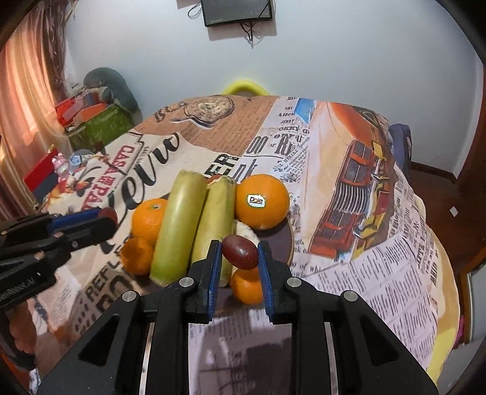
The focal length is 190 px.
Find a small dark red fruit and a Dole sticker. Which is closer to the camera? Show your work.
Small dark red fruit: at (238, 250), depth ~ 11.2 cm
Dole sticker: at (255, 200), depth ~ 19.5 cm
Comparison: 11.2 < 19.5
Closer: small dark red fruit
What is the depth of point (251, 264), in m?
0.110
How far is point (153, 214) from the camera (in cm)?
18.6
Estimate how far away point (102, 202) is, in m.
0.280
